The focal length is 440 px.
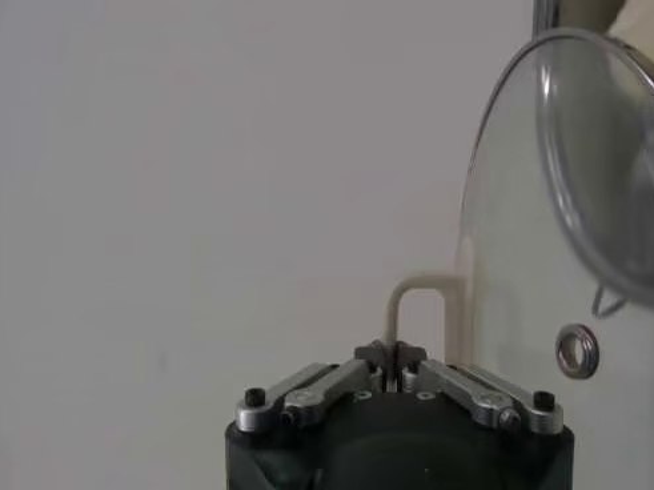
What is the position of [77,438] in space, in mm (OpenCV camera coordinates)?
(-319, 249, 585)

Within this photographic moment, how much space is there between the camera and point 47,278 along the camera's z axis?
0.573 meters

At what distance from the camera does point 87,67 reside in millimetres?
552

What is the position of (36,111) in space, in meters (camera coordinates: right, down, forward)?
(-0.352, -0.162, 0.559)

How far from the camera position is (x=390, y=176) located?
1.720 feet

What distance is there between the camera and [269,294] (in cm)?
54.9

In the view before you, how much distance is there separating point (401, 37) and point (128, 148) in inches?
14.07

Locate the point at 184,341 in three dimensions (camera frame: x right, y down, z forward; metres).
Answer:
(-0.177, 0.121, 0.564)

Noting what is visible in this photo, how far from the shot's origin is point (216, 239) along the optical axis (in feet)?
1.812

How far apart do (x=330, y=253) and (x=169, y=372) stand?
0.834ft

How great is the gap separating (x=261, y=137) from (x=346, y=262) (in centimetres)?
18.3

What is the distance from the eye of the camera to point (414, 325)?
0.531 metres

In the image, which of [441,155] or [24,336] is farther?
[24,336]

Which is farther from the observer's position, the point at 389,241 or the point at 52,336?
the point at 52,336

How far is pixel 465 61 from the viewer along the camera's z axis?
513mm

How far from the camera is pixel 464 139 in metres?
0.515

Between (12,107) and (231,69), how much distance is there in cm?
27.0

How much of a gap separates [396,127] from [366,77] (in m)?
0.069

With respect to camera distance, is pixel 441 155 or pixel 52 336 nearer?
pixel 441 155

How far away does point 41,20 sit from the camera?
0.551m

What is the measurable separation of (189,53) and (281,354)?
0.383 m
